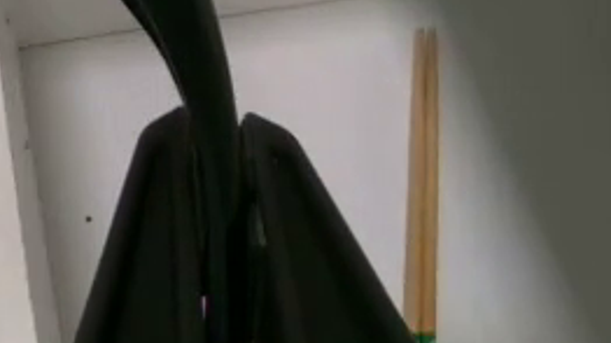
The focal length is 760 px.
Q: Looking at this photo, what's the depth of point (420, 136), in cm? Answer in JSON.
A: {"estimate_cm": 38.0}
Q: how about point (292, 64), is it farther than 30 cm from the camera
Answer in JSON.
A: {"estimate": true}
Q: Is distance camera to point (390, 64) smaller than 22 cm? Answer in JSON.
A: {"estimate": false}
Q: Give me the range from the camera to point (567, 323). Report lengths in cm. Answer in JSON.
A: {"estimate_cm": 35.3}
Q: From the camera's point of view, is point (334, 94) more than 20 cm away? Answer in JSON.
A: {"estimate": true}
